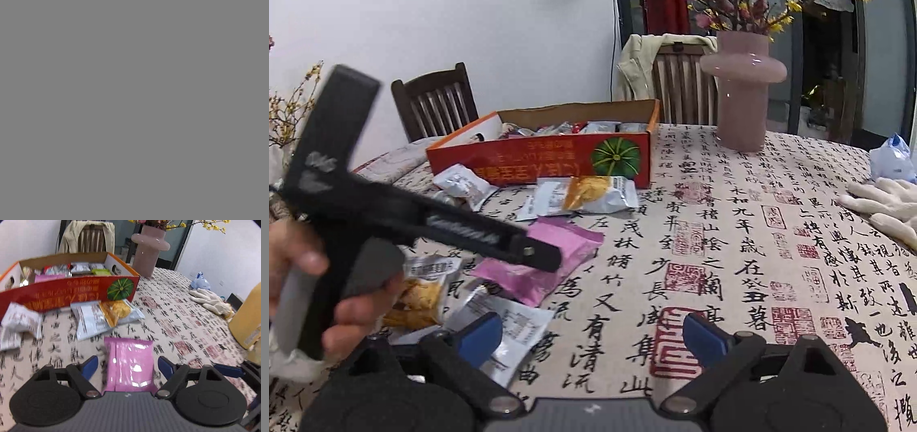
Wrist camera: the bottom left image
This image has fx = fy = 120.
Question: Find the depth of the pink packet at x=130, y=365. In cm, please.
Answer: Estimated at 13.5 centimetres.

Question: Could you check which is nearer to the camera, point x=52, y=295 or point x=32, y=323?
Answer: Point x=32, y=323 is closer.

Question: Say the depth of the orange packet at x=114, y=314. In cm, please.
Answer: Roughly 20.2 centimetres.

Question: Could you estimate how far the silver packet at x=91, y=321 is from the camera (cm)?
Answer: Maybe 19.1 centimetres.

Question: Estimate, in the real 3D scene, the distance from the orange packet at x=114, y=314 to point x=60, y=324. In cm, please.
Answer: Roughly 9.6 centimetres in a straight line.

